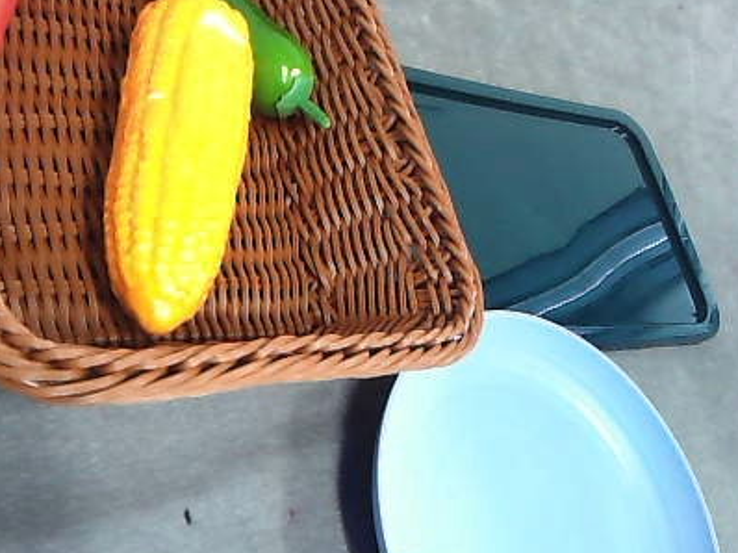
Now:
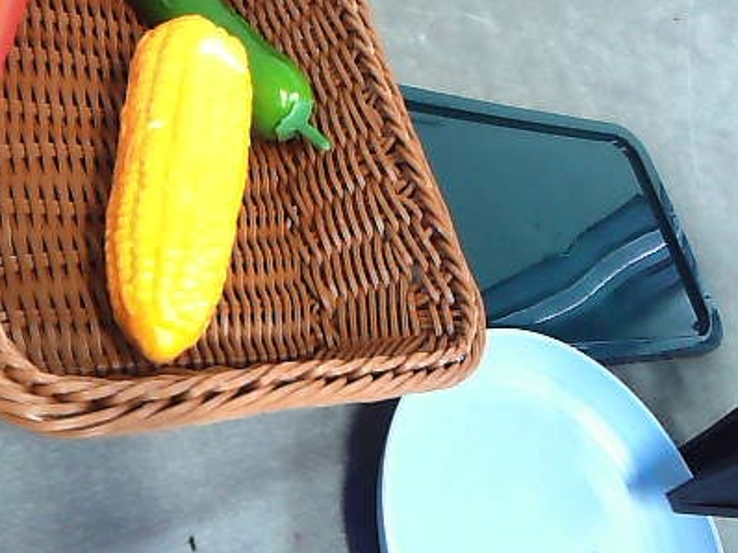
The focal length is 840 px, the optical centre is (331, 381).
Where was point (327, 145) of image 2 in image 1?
[327, 122]
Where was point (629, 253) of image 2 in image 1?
[633, 244]
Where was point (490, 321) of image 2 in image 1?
[491, 306]
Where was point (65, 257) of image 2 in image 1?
[64, 228]
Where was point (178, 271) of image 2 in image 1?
[177, 243]
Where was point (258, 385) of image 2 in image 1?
[255, 357]
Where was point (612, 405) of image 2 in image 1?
[609, 389]
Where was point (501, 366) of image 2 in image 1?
[501, 349]
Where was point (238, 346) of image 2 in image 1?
[235, 321]
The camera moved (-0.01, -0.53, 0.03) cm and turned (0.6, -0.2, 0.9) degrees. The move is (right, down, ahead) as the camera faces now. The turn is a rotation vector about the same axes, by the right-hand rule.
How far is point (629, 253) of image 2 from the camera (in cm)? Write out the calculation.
Match in image 1: (633, 244)
Lens distortion: small
Without the rotation = (633, 244) rotated by (-0.6, 0.2, -0.9) degrees = (634, 248)
Parallax in x = 634 - 629 = 5 px, too small to triangulate
Estimated depth ~ 52.2 cm
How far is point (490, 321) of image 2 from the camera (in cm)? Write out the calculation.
Match in image 1: (491, 306)
Lens distortion: small
Without the rotation = (491, 306) rotated by (-0.6, 0.2, -0.9) degrees = (493, 312)
Parallax in y = 312 - 321 = -9 px, too small to triangulate
Estimated depth ~ 42.4 cm
